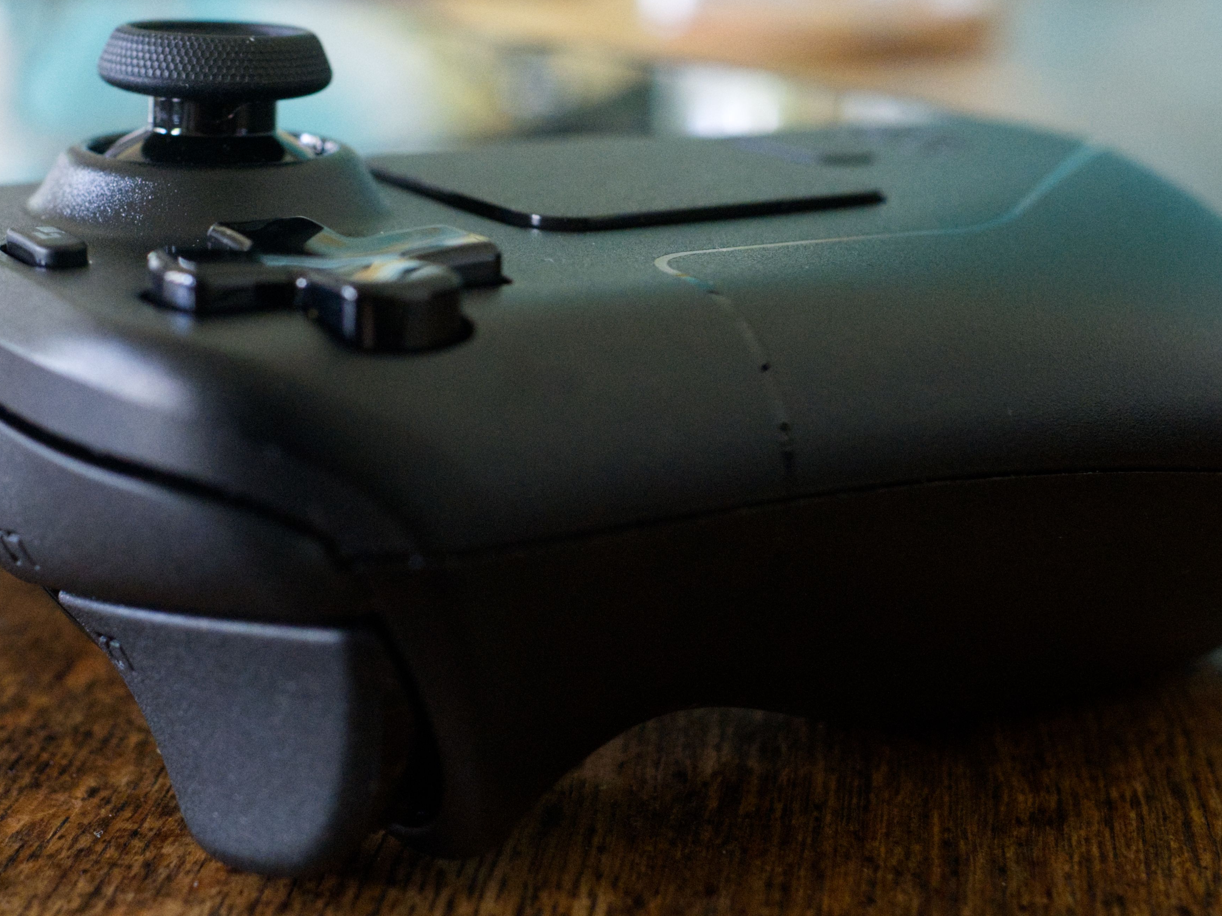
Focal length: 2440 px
[INFO] real length of the black glossy button at [332, 279] (m): 0.022
[INFO] real length of the textured thumbstick grip at [214, 60] (m): 0.016
[INFO] real length of the square trackpad surface at [633, 181] (m): 0.039
